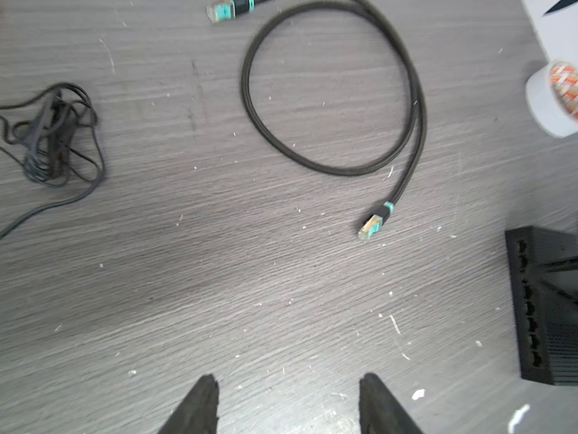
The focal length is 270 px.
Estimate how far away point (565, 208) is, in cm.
34.0
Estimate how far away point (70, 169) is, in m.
0.195
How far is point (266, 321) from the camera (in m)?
0.214
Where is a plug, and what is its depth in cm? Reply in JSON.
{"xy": [375, 222], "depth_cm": 24.3}
